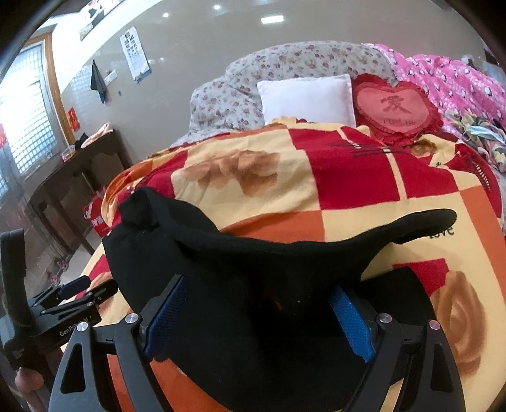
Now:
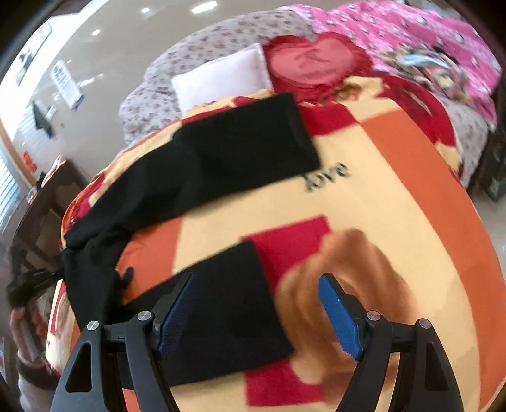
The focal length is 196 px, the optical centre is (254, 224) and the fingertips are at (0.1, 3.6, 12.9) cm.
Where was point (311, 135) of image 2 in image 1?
[428, 193]
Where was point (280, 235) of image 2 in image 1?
[424, 268]
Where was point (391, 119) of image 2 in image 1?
[476, 194]
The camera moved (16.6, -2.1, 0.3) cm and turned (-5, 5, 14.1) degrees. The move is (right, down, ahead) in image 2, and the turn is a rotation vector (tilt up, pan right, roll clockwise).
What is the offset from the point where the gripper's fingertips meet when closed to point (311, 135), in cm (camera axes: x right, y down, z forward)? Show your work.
Same point in image 1: (428, 193)
Lens distortion: too large to triangulate
Depth by eye ≈ 21.8 cm
Right of the camera ≈ 7.1 cm
Down from the camera ≈ -11.1 cm
Offset = (right, down, depth) - fingertips = (7.1, -11.1, 21.8) - (0.1, 3.6, 12.9) = (7.0, -14.7, 8.9) cm
Between the fingers? no
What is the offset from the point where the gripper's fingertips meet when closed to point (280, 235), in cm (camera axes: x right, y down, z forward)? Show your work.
Same point in image 1: (424, 268)
Lens distortion: too large to triangulate
Depth by eye ≈ 18.1 cm
Right of the camera = (x - centre x) × depth / focal length = (280 - 254) × 18.1 / 196 = 2.4 cm
Down from the camera = (y - centre y) × depth / focal length = (235 - 224) × 18.1 / 196 = 1.0 cm
Offset = (right, down, depth) - fingertips = (2.4, 1.0, 18.1) - (0.1, 3.6, 12.9) = (2.3, -2.6, 5.2) cm
Between the fingers? no
